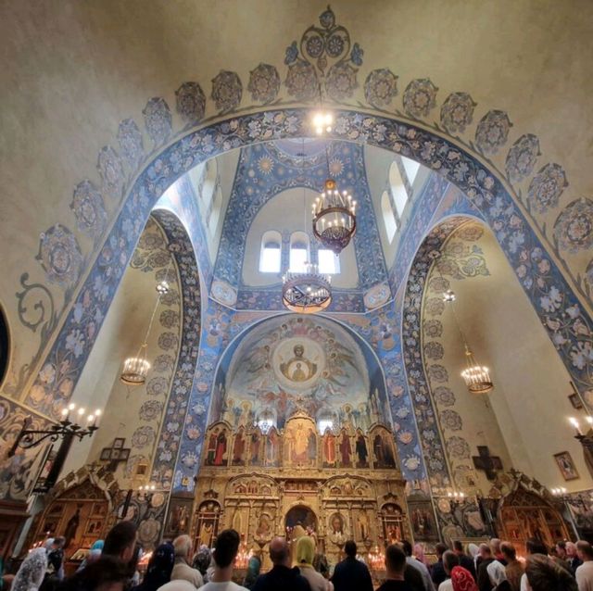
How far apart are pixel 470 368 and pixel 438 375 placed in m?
1.91

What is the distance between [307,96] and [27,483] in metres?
7.67

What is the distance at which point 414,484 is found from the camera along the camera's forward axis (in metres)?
9.91

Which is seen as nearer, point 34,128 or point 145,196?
point 34,128

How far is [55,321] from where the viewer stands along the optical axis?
3.93m

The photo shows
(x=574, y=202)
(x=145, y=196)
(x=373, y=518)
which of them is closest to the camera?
(x=574, y=202)

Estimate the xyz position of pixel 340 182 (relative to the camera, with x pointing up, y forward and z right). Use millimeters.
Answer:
(5558, 15805, 2155)

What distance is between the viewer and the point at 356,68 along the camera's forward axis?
20.3ft

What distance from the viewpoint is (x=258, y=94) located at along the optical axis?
6.45m

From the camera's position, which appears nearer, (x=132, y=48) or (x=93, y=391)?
(x=132, y=48)

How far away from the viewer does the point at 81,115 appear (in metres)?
4.27

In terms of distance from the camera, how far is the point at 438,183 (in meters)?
9.58

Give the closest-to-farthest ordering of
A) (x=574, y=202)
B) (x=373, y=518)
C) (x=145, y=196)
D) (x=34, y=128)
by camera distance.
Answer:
1. (x=34, y=128)
2. (x=574, y=202)
3. (x=145, y=196)
4. (x=373, y=518)

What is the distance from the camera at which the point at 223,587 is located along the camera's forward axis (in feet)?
6.84

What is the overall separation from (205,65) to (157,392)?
31.1 ft

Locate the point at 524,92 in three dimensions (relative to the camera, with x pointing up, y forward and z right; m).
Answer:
(3.15, 5.00, 3.54)

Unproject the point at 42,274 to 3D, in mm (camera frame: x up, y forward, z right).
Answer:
(243, 3760, -2963)

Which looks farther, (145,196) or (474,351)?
(474,351)

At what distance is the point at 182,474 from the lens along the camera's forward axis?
983 centimetres

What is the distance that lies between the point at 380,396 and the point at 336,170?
10.7 metres

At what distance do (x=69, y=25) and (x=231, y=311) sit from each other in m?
9.97

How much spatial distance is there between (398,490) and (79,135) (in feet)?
39.5

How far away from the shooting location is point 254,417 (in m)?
13.0
